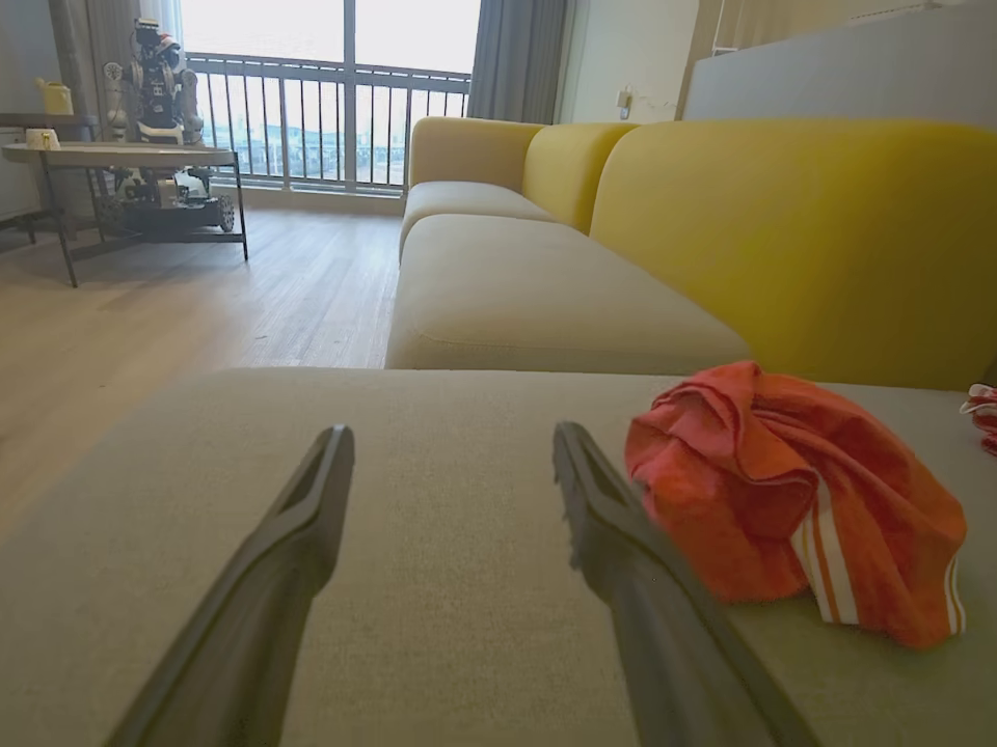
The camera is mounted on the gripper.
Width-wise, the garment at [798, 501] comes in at 0.11m.
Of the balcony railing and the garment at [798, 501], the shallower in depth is the garment.
